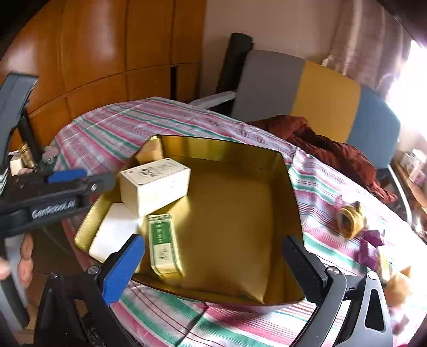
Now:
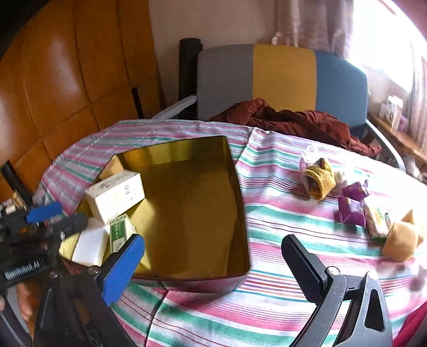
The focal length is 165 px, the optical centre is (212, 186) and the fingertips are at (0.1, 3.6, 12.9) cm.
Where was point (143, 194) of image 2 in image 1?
[186, 192]
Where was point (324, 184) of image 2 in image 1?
[355, 226]
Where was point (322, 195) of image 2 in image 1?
[351, 235]
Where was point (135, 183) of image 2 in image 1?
[182, 178]
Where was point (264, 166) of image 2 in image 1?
[306, 192]
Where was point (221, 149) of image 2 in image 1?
[272, 164]
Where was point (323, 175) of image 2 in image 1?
[357, 218]
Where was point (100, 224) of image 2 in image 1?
[131, 215]
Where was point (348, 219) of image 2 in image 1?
[365, 261]
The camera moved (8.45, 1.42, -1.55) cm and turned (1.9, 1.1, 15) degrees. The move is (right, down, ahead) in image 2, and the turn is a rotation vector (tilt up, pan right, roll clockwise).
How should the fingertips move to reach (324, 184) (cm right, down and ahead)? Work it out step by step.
Same point in image 1: (355, 226)
Lens distortion: too large to triangulate
Depth ≈ 22.9 cm
Right of the camera ≈ 18.7 cm
Down from the camera ≈ -0.4 cm
Offset = (right, down, depth) - fingertips = (18.7, -0.4, 22.9) - (0.1, 3.6, 12.9) = (18.6, -4.0, 10.0) cm
Between the fingers? no
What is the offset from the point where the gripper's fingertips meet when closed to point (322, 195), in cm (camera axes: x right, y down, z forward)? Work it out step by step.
Same point in image 1: (351, 235)
Lens distortion: too large to triangulate
Depth ≈ 22.9 cm
Right of the camera ≈ 18.2 cm
Down from the camera ≈ 1.5 cm
Offset = (right, down, depth) - fingertips = (18.2, 1.5, 22.9) - (0.1, 3.6, 12.9) = (18.1, -2.1, 10.0) cm
Between the fingers? no
